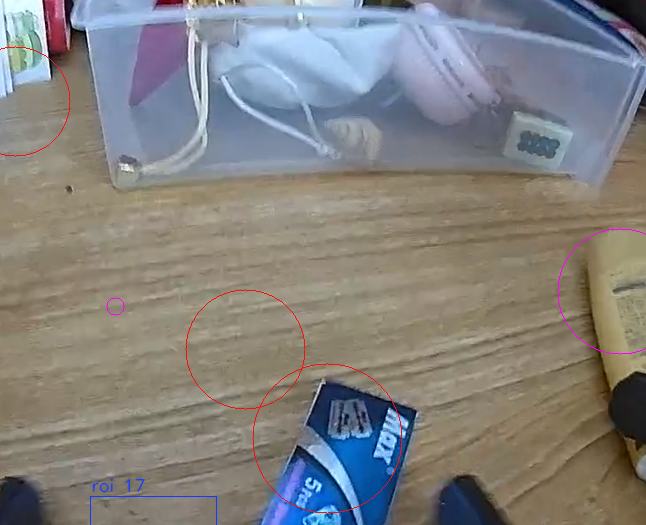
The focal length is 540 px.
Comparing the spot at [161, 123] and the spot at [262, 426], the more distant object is the spot at [161, 123].
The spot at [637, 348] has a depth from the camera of 15.8 cm.
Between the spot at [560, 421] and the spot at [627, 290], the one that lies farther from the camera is the spot at [627, 290].
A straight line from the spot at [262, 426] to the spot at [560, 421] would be 9.3 cm long.
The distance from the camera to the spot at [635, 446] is 13.8 cm.
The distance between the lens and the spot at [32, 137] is 23.2 cm.
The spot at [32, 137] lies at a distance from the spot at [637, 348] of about 27.0 cm.
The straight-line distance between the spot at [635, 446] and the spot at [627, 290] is 6.1 cm.
